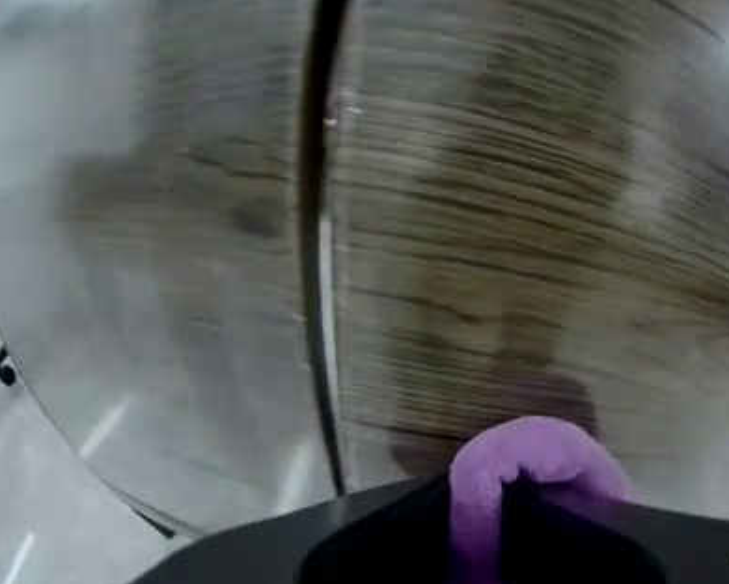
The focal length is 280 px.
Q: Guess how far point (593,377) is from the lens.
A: 6.2 cm.
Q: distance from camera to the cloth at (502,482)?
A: 7.0 cm.
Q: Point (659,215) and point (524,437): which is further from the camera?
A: Point (524,437).
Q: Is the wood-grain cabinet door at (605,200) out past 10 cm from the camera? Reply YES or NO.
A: NO.
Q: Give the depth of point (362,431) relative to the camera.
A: 9.6 cm.
